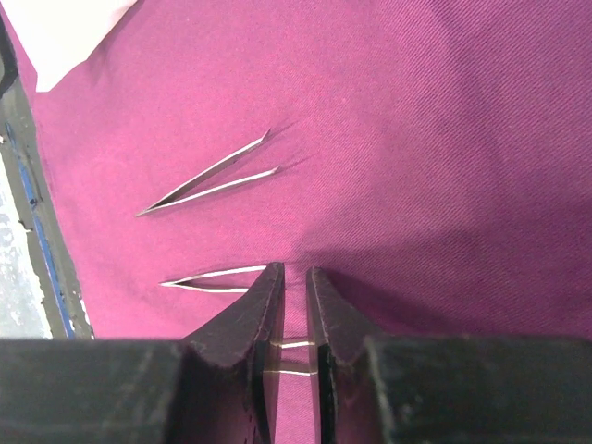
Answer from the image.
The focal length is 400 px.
Prompt: What distance is the spot at column 119, row 162 from the camera at? A rough figure will do.
Response: Roughly 233 mm

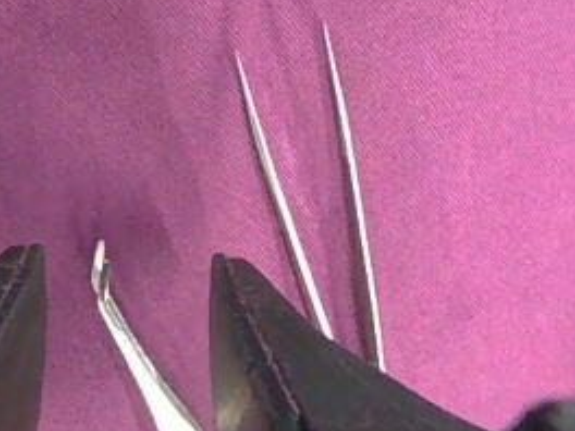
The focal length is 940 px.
Prompt: What distance is the spot at column 59, row 325 from the camera at? A rough figure will do.
Response: Roughly 166 mm

